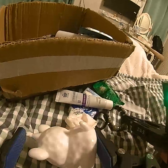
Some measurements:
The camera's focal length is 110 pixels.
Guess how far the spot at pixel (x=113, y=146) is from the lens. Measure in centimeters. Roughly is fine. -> I'd estimate 8 centimeters.
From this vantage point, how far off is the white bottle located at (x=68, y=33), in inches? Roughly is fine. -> The white bottle located at (x=68, y=33) sits about 8 inches away.
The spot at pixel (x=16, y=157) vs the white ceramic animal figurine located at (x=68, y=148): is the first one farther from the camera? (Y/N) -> N
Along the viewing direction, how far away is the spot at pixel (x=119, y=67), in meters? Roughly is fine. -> The spot at pixel (x=119, y=67) sits about 0.26 meters away.
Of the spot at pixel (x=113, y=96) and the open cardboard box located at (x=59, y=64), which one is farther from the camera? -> Probably the spot at pixel (x=113, y=96).
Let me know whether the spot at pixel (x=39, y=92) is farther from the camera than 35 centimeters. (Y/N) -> N
